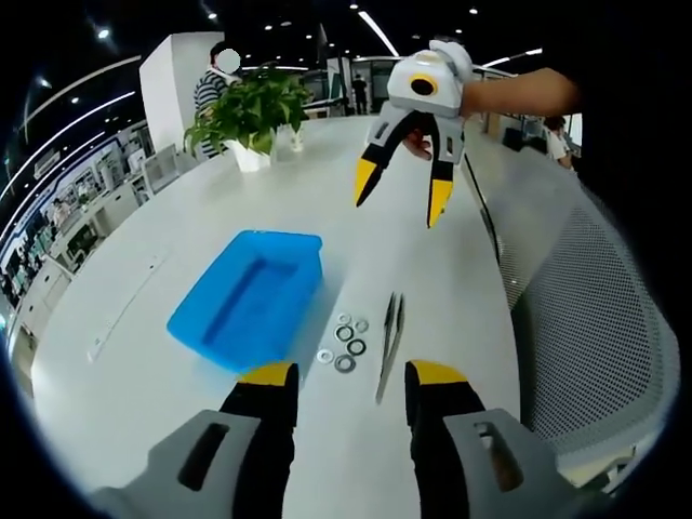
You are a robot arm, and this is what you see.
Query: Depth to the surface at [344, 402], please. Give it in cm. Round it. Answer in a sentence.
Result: Seen from the camera, the surface at [344, 402] lies at a depth of 17 cm.
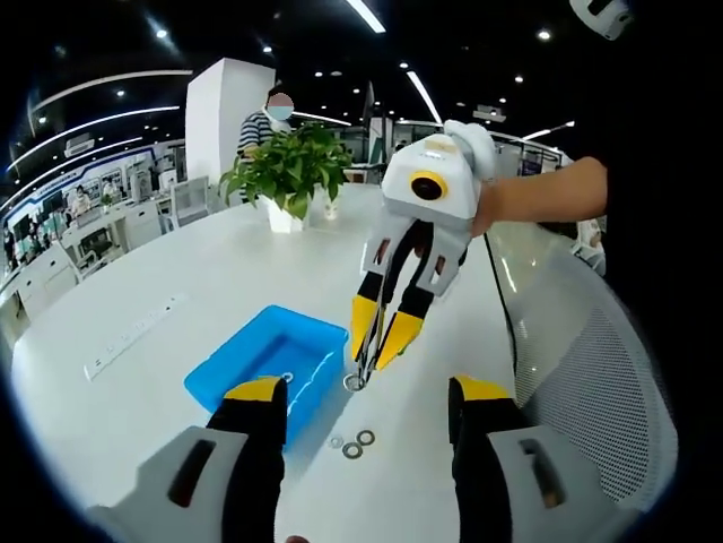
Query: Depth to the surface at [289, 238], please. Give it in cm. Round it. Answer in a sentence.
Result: Seen from the camera, the surface at [289, 238] lies at a depth of 68 cm.
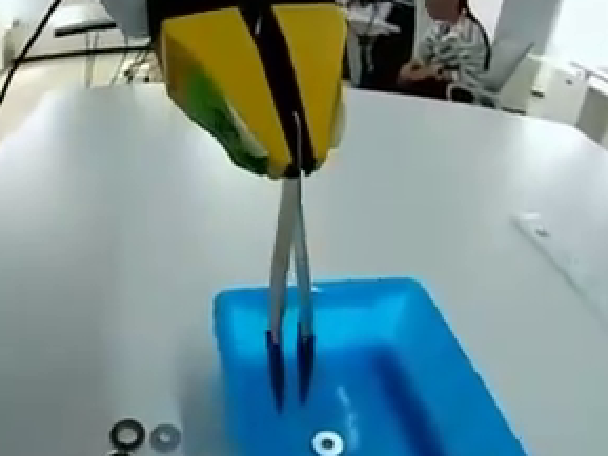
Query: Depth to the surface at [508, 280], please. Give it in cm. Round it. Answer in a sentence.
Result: Seen from the camera, the surface at [508, 280] lies at a depth of 37 cm.
